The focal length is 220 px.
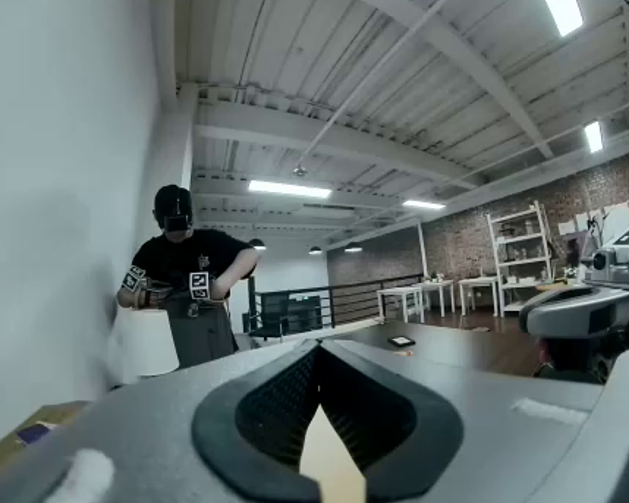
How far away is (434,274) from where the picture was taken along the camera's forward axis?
5.178 metres

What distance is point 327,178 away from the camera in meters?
4.124

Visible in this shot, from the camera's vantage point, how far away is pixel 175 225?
31.82 inches

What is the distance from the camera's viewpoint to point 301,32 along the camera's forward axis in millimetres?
1259

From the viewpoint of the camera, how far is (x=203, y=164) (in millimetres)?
3138

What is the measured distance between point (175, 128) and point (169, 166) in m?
0.371

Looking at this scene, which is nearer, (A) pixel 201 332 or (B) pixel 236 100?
(A) pixel 201 332

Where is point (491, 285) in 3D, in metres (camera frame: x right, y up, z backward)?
(4.006, -0.816, -4.245)

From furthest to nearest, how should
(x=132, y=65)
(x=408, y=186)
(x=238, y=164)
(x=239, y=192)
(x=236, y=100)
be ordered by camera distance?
1. (x=408, y=186)
2. (x=239, y=192)
3. (x=238, y=164)
4. (x=236, y=100)
5. (x=132, y=65)

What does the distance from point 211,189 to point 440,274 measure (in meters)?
5.446

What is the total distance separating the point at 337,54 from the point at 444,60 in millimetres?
1035

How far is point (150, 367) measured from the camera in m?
0.483

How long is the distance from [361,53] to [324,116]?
90.4cm

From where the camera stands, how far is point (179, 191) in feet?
2.814

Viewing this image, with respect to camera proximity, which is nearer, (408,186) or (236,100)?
(236,100)

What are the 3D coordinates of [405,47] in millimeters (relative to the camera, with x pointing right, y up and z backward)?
(794, 1743, -1390)

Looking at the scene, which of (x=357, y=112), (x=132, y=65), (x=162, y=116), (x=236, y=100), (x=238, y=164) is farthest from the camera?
(x=238, y=164)

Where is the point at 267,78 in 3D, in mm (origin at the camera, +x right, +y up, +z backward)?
(-436, 1605, -1695)

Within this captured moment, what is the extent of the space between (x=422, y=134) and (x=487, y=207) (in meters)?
2.995

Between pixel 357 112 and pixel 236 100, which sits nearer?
pixel 236 100

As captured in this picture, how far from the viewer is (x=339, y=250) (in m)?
6.830

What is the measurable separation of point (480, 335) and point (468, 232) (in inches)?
181.86

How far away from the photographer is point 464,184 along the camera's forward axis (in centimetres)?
374.5
